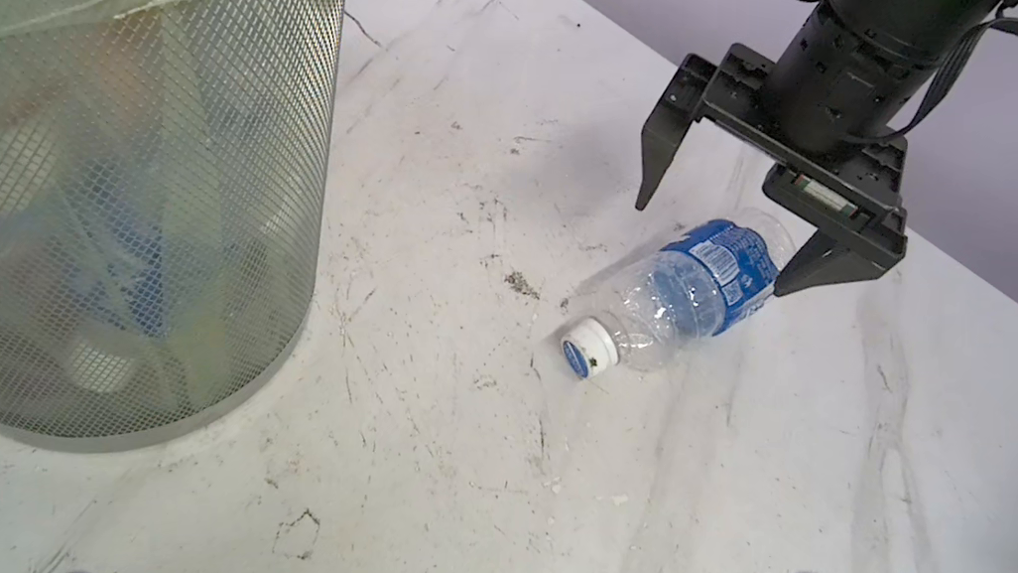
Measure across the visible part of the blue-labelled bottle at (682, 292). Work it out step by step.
Actual span ≈ 14.8 cm
Edges: (562, 348), (769, 253)
Apparent span = √((769 - 562)² + (348 - 253)²) = 228 px
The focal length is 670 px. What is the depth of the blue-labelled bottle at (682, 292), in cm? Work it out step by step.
Depth = focal length · actual span / apparent span = 670 · 14.8 / 228 = 43.5 cm
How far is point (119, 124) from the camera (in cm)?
21.8
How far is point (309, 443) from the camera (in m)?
0.372
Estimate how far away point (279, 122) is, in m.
0.267
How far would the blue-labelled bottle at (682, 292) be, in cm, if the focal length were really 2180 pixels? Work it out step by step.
Depth = focal length · actual span / apparent span = 2180 · 14.8 / 228 = 141.5 cm
